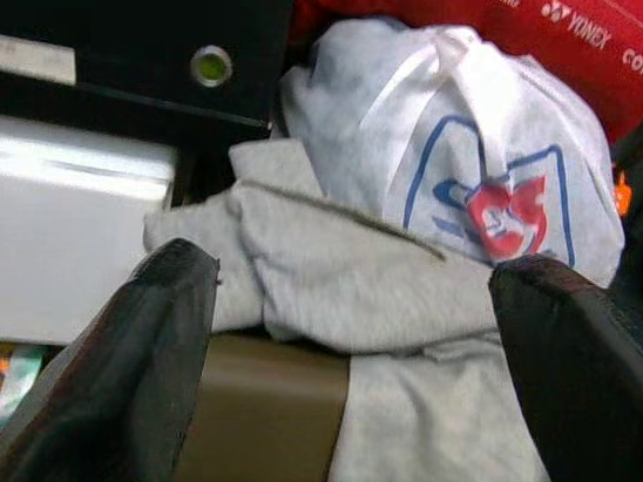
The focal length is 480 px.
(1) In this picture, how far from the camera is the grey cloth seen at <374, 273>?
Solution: It's roughly 0.289 m from the lens.
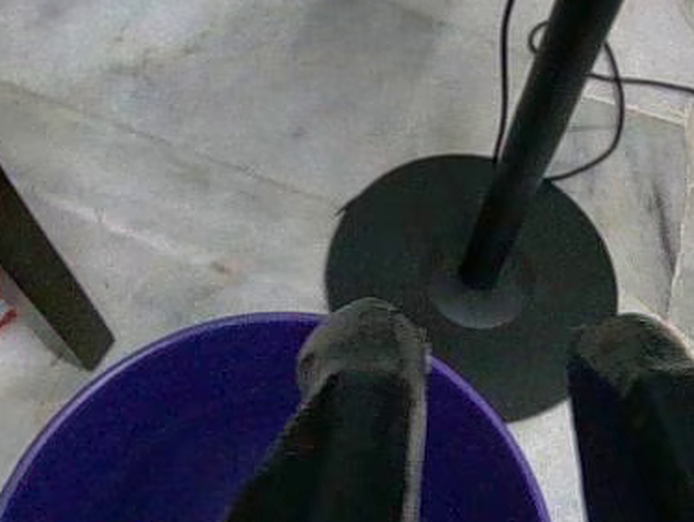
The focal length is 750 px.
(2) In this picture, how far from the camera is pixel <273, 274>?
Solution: It's roughly 0.773 m from the lens.
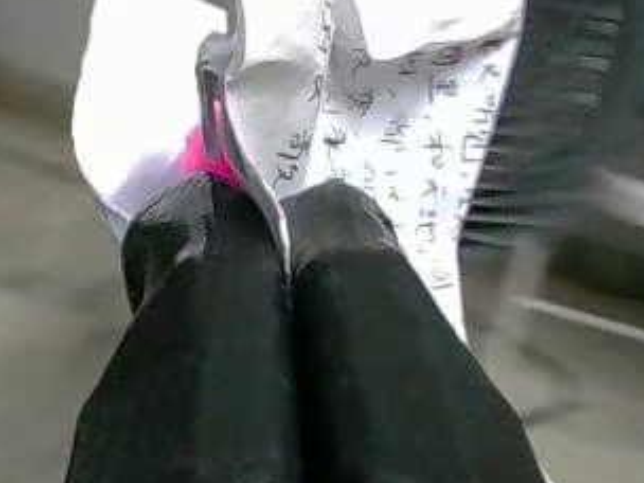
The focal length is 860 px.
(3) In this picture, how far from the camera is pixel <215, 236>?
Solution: It's roughly 0.075 m from the lens.
